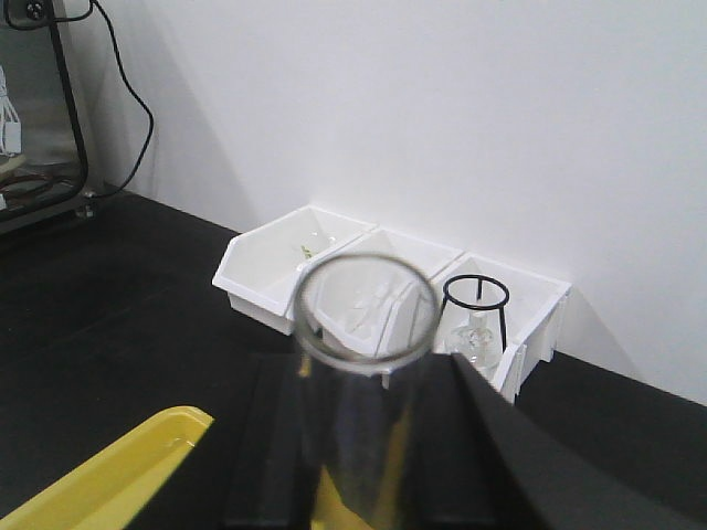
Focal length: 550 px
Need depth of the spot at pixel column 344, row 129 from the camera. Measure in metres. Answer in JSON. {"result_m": 0.871}
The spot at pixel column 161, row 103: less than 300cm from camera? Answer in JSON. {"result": true}
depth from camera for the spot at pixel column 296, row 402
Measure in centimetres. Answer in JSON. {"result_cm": 9.6}
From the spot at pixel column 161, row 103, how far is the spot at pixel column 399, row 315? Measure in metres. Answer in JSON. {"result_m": 1.152}
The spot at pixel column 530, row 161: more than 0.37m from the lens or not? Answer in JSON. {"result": true}
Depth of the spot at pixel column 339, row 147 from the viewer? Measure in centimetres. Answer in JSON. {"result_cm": 89.0}
